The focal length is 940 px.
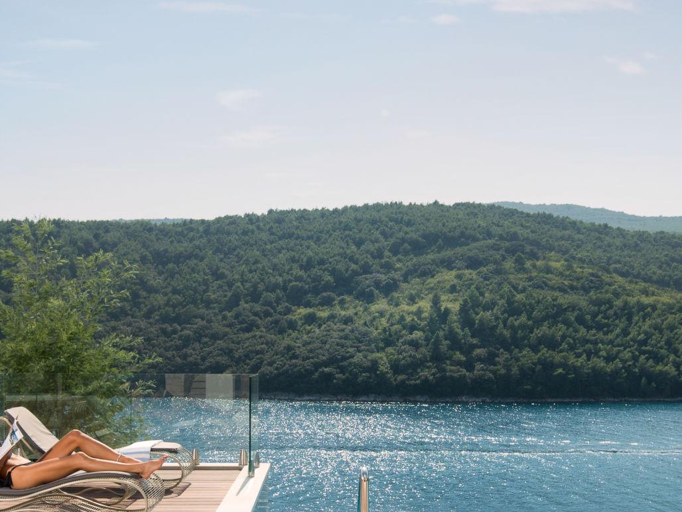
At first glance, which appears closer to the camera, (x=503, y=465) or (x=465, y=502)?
(x=465, y=502)

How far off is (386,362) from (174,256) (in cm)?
1294

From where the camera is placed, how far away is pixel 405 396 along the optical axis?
2041 inches

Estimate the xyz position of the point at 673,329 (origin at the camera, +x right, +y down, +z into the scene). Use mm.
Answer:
(18530, 4061, 51127)

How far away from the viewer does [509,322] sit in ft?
170

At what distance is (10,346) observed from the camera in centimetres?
1372

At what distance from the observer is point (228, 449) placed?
840 centimetres

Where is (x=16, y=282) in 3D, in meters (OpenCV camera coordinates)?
(-5.33, 0.44, 15.95)

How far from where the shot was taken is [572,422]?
47320mm

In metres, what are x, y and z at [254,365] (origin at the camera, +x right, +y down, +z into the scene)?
(-4.36, 5.60, 48.54)

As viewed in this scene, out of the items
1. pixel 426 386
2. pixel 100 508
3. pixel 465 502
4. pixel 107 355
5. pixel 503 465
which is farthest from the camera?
pixel 426 386

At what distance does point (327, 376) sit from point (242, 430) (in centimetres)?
4315

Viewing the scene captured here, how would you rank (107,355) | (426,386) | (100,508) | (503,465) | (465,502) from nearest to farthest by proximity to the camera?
(100,508) → (107,355) → (465,502) → (503,465) → (426,386)

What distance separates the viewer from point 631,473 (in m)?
37.2

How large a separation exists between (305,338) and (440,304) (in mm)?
7938

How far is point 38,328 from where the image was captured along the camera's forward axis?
13514 millimetres

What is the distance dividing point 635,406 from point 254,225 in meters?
24.8

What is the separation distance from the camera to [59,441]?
20.8 ft

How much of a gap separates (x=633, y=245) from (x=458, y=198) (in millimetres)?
12400

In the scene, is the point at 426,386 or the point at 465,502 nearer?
the point at 465,502

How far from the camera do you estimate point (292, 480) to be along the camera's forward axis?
36.0 meters

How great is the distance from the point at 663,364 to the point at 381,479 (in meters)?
21.9
